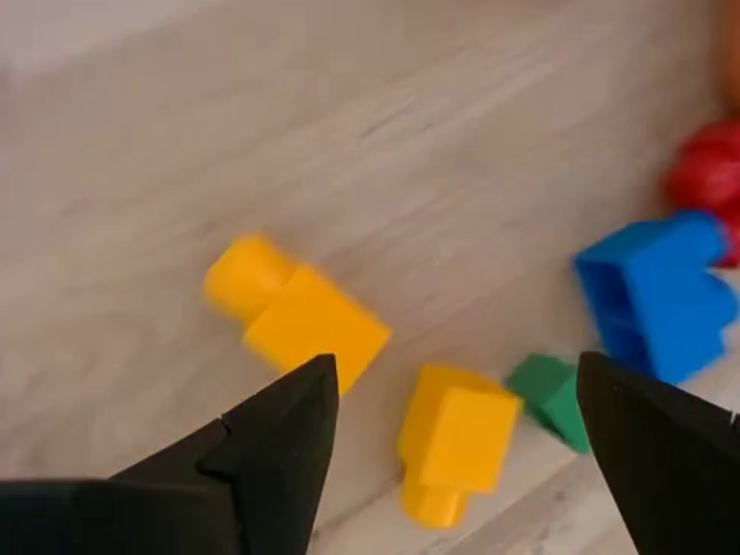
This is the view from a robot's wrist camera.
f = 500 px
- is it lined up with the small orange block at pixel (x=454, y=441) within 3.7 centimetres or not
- No
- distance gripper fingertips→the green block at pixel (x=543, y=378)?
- Approx. 12.1 centimetres
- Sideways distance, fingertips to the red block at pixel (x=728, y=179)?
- Right by 12.8 centimetres
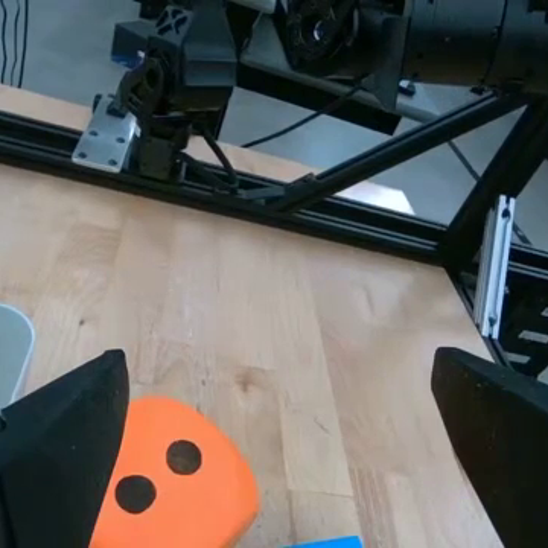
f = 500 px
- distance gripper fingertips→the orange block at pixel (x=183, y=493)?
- Approx. 13.1 centimetres
